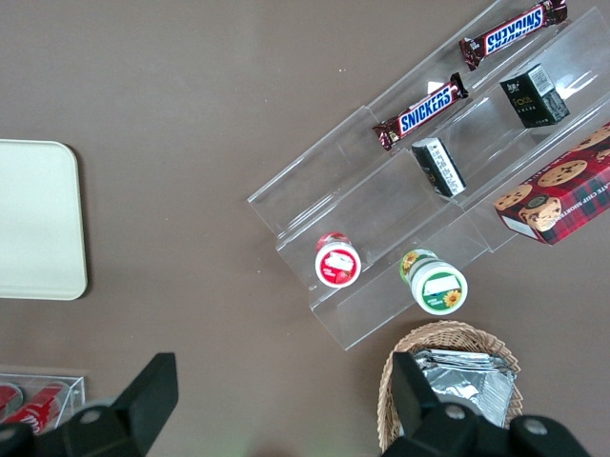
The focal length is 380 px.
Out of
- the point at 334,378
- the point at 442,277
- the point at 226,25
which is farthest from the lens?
the point at 334,378

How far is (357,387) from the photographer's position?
650 millimetres

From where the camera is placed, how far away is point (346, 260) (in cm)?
40.6

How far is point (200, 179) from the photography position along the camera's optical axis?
0.580 metres

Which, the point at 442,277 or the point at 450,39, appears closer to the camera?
the point at 442,277

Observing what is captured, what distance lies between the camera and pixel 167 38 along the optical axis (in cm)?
53.8

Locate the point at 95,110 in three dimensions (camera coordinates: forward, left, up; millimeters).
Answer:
(559, 316, 169)

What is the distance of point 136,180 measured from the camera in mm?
580

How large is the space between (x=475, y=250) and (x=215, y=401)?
0.492 m

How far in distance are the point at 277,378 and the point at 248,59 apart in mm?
513

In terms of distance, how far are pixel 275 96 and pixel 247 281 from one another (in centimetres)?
29.1

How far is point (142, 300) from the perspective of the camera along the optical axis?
0.620 meters

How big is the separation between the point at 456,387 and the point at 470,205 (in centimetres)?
28.7

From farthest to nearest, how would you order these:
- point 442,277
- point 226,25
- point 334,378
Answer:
point 334,378 > point 226,25 > point 442,277

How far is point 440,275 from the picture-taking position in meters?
0.369

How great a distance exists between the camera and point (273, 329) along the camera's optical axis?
2.068 ft

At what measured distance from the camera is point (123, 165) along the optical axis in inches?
22.66

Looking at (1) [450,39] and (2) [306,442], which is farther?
(2) [306,442]

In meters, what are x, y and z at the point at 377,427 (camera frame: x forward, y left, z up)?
(0.628, -0.111, -0.335)

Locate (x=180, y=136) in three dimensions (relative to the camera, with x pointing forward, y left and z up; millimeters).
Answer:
(566, 195, 133)

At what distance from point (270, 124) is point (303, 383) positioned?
0.433m

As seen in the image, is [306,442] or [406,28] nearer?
[406,28]

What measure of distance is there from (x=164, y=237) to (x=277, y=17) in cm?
36.8
